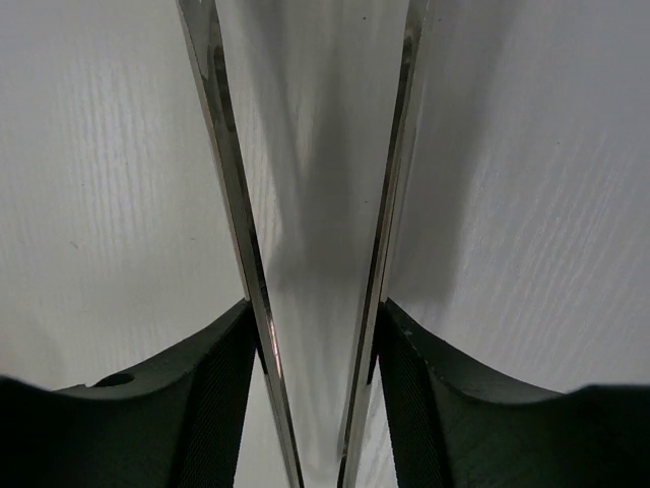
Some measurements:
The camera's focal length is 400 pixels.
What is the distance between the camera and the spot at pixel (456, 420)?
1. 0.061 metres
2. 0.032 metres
1
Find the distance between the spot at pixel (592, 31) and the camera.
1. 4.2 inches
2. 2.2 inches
1
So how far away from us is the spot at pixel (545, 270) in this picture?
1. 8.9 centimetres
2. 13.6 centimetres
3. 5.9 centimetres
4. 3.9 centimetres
2
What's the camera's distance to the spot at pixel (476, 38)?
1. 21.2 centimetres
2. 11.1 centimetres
2
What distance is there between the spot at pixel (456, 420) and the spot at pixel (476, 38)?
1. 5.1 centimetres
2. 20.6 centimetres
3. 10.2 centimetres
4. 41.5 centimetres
3
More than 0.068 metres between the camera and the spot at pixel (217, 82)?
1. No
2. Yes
2
